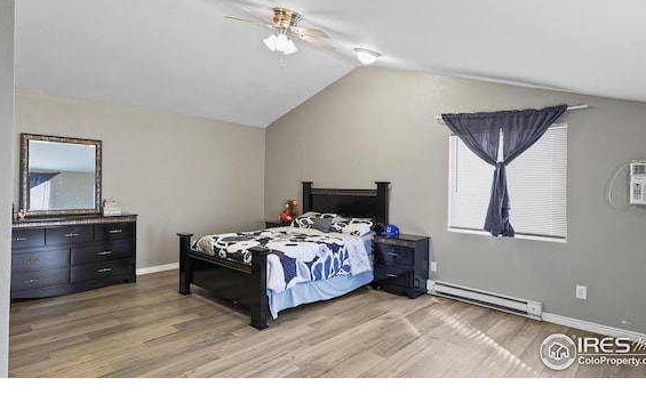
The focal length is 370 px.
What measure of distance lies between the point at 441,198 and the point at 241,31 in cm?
292

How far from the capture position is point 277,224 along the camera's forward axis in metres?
5.73

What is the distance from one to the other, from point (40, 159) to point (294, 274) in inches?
130

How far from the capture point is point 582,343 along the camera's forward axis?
3243 mm

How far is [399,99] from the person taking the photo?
188 inches

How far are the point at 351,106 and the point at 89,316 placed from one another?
4.03m

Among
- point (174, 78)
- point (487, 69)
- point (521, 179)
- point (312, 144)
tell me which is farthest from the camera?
point (312, 144)

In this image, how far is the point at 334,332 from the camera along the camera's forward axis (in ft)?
10.8

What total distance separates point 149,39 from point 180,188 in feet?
7.46

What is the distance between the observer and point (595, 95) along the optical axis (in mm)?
3258

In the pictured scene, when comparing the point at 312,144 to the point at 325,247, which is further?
the point at 312,144

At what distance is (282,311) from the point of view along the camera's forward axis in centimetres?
383

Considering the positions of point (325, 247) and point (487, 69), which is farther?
point (325, 247)

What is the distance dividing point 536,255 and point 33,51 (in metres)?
5.35

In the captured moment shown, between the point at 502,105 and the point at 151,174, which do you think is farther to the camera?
the point at 151,174

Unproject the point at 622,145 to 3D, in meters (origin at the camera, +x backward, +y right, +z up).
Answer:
(-3.24, 2.55, 0.55)

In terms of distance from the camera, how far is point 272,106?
5.91m

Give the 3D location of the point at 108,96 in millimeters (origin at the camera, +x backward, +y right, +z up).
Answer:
(-4618, -2697, 1420)

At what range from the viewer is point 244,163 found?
249 inches

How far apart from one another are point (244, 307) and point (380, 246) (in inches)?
70.1

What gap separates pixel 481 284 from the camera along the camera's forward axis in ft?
13.6

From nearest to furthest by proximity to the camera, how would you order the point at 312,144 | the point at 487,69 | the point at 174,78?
1. the point at 487,69
2. the point at 174,78
3. the point at 312,144

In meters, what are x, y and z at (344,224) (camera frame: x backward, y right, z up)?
(-4.87, 0.28, -0.19)
